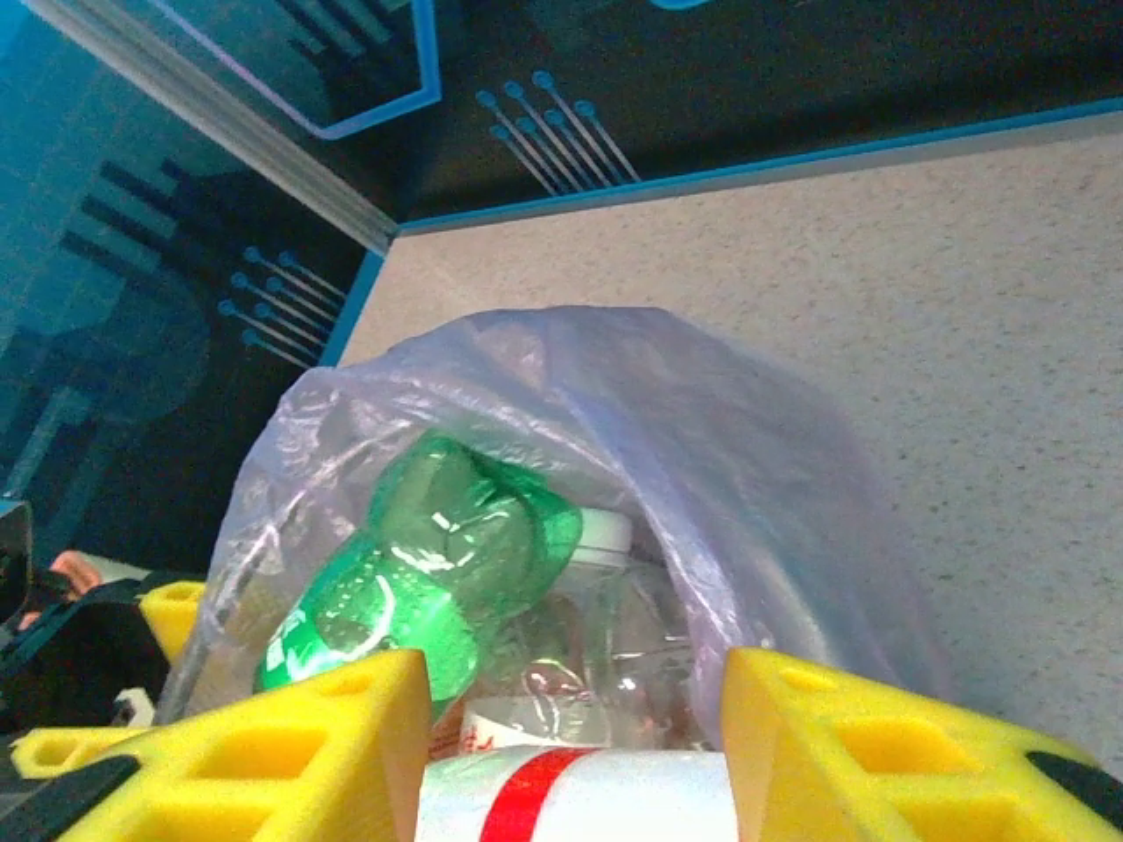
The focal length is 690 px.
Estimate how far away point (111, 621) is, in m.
0.274
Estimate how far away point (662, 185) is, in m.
0.638
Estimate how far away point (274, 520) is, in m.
0.250
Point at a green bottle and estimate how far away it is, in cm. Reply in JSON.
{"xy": [465, 542], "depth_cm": 19.2}
